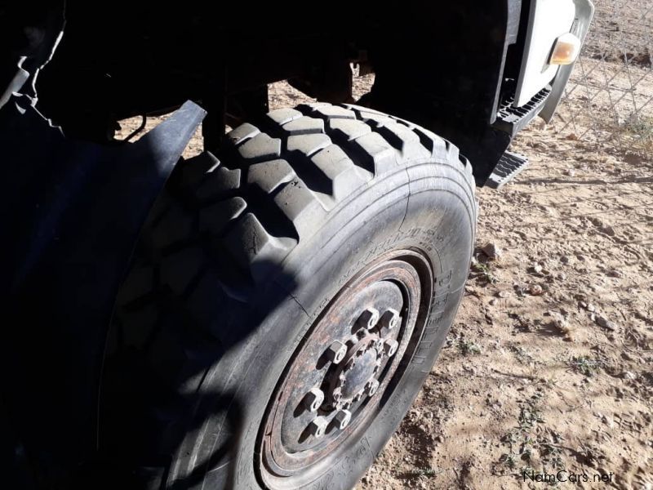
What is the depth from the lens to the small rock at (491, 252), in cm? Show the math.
Opposite edges: (480, 251), (501, 251)
Actual size parallel to the image plane ≈ 12.9 cm
Apparent size = 501 − 480 = 21 px
Focal length ≈ 580 px
Depth = focal length × actual size / apparent size = 580 × 12.9 / 21 = 356.3 cm
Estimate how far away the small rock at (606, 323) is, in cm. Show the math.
Opposite edges: (594, 317), (616, 329)
Actual size parallel to the image plane ≈ 13.4 cm
Apparent size = √((616 − 594)² + (329 − 317)²) = 25 px
Depth = focal length × actual size / apparent size = 580 × 13.4 / 25 = 310.9 cm
